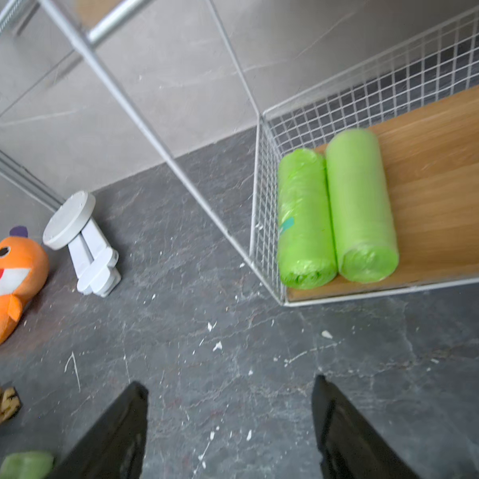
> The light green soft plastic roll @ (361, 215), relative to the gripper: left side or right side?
Right
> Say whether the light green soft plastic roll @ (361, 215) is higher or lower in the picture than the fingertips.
Higher
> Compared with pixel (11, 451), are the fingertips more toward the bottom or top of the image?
Top
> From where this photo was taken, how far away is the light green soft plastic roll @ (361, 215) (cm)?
Around 20.6 cm
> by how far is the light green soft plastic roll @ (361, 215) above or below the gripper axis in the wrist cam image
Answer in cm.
Up 1.2 cm
